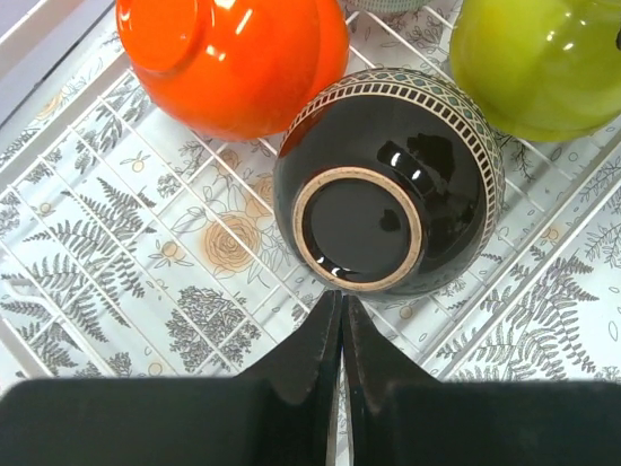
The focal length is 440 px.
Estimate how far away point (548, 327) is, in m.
0.283
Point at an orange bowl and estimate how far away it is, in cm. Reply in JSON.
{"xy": [230, 53], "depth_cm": 20.9}
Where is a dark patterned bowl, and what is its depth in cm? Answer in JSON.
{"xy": [391, 181], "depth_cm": 16.1}
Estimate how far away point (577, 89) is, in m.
0.211
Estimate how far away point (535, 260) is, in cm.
29.0
